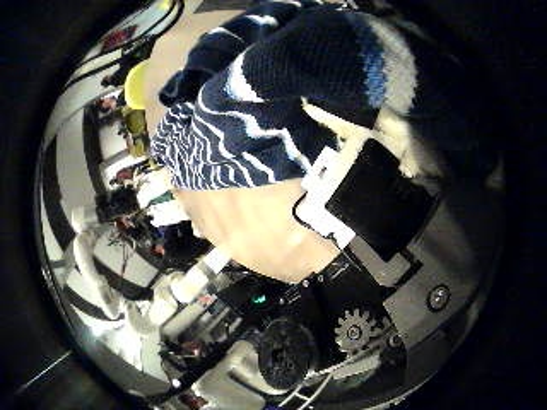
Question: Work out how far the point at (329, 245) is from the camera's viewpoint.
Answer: 6.1 in

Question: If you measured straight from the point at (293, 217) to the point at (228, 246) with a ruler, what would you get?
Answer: 11.7 in

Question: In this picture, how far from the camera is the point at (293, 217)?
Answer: 6.6 in

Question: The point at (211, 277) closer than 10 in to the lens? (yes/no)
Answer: no

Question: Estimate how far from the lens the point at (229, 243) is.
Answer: 14.1 in

